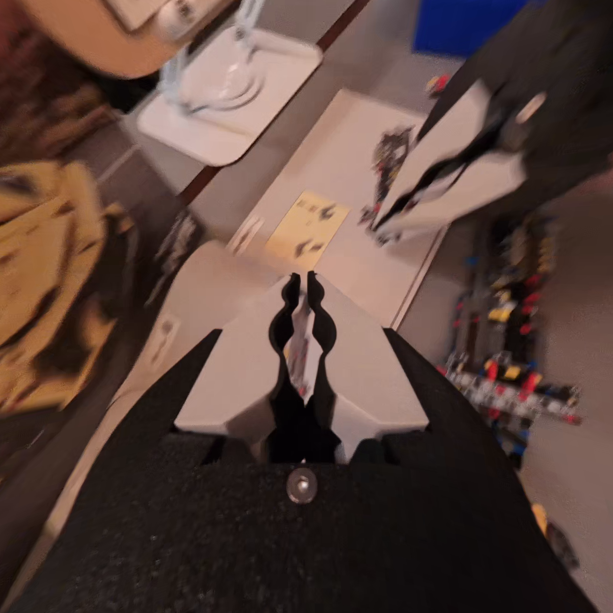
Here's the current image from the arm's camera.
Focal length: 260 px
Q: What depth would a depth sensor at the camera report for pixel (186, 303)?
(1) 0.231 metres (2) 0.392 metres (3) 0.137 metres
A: 1
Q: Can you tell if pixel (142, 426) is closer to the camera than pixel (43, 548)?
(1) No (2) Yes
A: 2
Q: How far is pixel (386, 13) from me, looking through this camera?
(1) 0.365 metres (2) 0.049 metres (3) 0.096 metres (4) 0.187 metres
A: 1
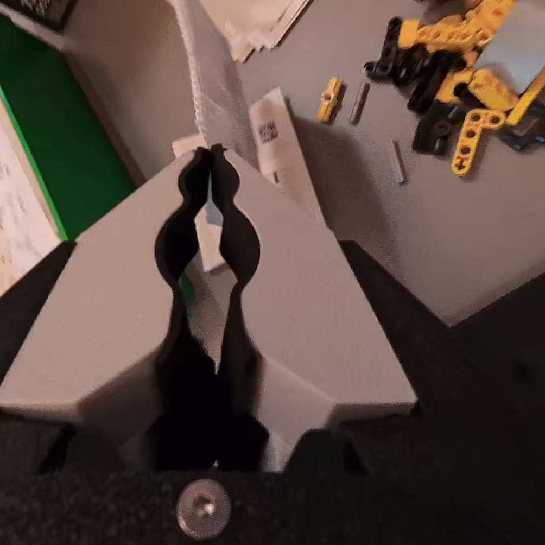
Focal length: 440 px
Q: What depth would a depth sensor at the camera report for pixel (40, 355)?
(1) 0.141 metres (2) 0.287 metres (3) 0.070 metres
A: 3
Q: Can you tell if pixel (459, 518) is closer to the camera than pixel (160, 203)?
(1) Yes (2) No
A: 1
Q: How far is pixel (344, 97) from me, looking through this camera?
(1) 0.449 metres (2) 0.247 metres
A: 2
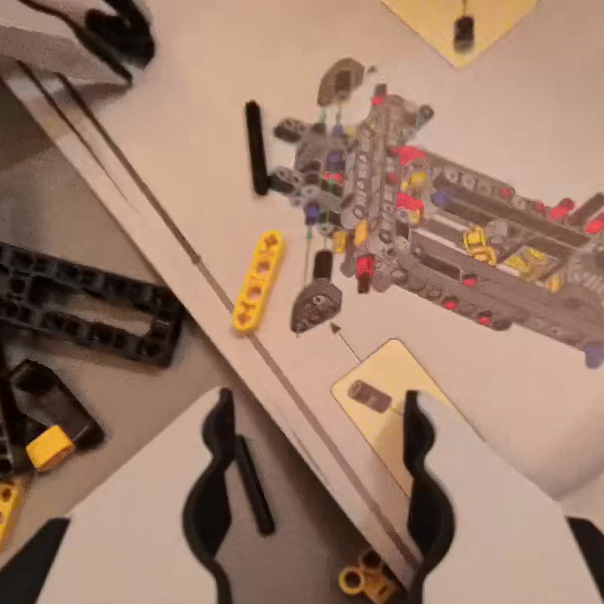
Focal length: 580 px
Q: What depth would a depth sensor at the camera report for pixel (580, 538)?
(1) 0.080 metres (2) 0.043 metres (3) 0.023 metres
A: 1
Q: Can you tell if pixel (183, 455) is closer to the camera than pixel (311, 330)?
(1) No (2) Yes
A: 2
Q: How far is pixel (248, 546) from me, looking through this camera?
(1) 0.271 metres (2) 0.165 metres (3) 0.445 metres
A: 2
